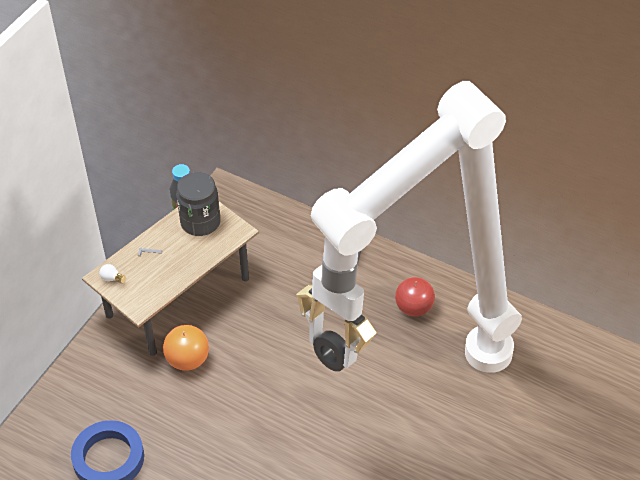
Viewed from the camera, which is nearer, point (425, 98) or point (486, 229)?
point (486, 229)

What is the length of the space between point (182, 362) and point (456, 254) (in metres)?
1.161

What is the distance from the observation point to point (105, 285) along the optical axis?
216.2 cm

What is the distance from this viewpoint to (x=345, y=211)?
169.3cm

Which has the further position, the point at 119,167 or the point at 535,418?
the point at 119,167

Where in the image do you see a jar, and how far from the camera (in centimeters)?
(198, 204), 216.2 centimeters

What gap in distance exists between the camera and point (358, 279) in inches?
91.17

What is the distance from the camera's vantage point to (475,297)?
211.2 cm

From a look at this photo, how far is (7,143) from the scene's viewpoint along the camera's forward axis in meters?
2.476

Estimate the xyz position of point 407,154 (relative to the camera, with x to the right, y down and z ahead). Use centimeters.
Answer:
(11.4, -11.1, 168.9)

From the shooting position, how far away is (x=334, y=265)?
5.734 ft

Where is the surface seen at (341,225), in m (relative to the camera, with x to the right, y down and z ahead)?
(0.028, -0.019, 1.684)

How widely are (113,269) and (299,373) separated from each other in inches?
14.06

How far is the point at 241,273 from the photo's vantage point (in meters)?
2.303

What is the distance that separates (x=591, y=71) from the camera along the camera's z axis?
3.562 meters

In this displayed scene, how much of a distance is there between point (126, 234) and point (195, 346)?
3.638ft

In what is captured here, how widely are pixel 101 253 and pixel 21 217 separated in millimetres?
381

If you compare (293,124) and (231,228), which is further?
(293,124)
